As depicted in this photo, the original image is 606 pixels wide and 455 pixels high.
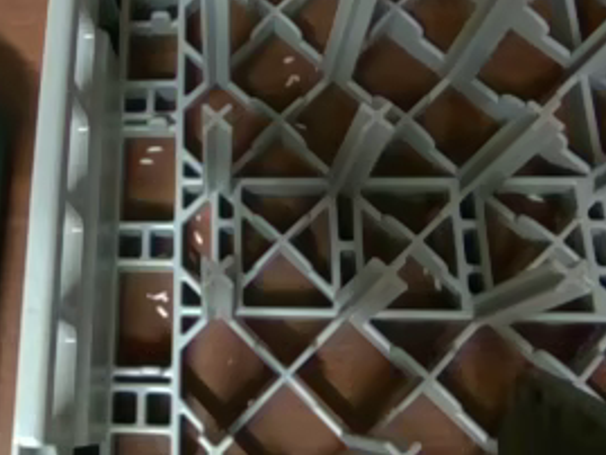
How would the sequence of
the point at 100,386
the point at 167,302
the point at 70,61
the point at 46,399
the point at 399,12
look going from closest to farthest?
the point at 46,399, the point at 70,61, the point at 100,386, the point at 167,302, the point at 399,12

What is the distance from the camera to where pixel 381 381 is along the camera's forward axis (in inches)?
12.41

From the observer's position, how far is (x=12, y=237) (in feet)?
1.033

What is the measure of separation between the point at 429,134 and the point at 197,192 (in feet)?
0.348

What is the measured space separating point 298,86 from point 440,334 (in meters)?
0.122

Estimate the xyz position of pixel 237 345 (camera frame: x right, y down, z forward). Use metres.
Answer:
(-0.028, 0.049, 0.311)

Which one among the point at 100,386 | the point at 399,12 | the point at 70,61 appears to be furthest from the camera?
the point at 399,12

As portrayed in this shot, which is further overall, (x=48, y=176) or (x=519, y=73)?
(x=519, y=73)

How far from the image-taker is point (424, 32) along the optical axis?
353 millimetres

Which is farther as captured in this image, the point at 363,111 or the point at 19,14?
the point at 19,14

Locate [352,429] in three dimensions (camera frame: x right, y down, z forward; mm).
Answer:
(18, 80, 310)

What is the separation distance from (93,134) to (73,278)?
57 millimetres

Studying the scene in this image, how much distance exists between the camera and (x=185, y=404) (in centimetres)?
29.6

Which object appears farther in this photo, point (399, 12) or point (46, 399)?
point (399, 12)

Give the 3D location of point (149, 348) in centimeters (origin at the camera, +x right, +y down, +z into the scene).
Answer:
(-6.4, 5.1, 30.5)

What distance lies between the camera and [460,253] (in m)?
0.317

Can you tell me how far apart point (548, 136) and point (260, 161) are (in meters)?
0.112

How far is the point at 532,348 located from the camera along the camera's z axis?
1.036 feet

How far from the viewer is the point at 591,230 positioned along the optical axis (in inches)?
12.97

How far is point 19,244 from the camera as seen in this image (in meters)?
0.314

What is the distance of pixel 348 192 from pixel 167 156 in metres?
0.080

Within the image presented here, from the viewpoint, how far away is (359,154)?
272mm

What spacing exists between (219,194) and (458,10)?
14.5 cm
